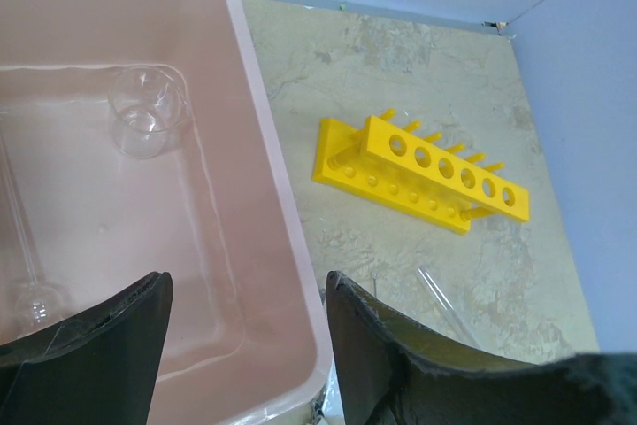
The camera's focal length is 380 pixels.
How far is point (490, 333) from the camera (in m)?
0.491
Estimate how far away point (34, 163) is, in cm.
31.2
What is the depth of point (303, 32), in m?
0.461
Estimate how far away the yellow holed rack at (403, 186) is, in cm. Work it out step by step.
Actual span ≈ 24.8 cm
Edges: (321, 133), (528, 209)
Span in the image = √((528 − 321)² + (209 − 133)²) = 221 px
Distance = focal length × actual span / span in the image = 380 × 24.8 / 221 = 42.6 cm
